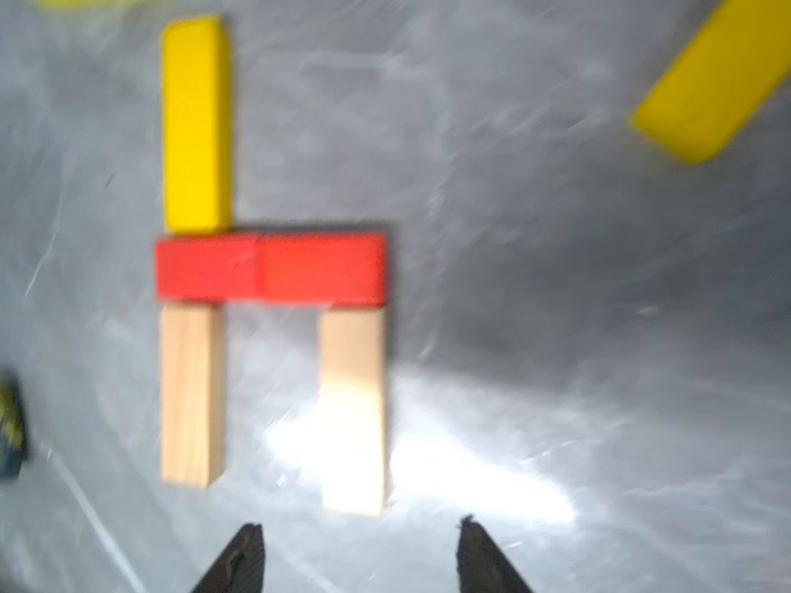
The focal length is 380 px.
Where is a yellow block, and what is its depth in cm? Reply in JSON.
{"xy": [196, 82], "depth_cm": 18.1}
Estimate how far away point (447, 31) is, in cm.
16.3
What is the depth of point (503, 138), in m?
0.161
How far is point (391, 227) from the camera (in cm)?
17.7
